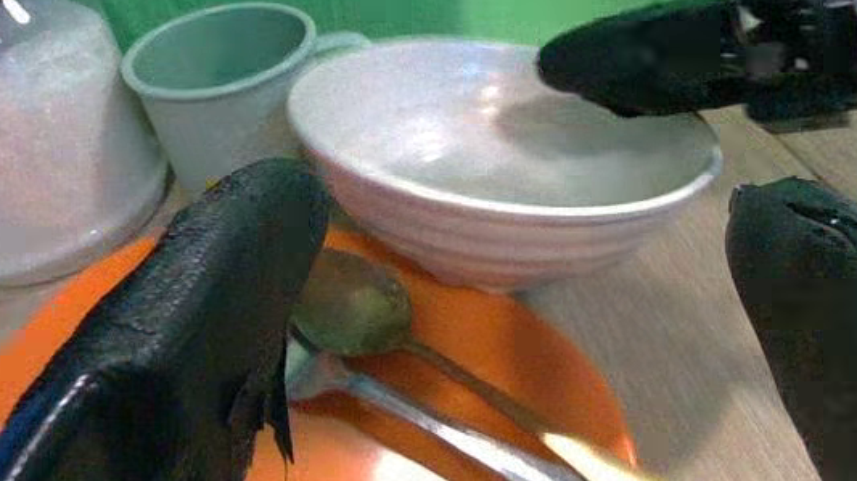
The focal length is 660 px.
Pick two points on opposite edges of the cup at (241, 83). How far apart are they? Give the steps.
Actual span ≈ 10.0 cm
Opposite edges: (151, 120), (363, 35)
Span in pixels = √((363 - 151)² + (120 - 35)²) = 228 px
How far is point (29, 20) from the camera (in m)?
0.260
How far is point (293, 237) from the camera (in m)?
0.087
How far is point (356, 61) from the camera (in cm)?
28.7
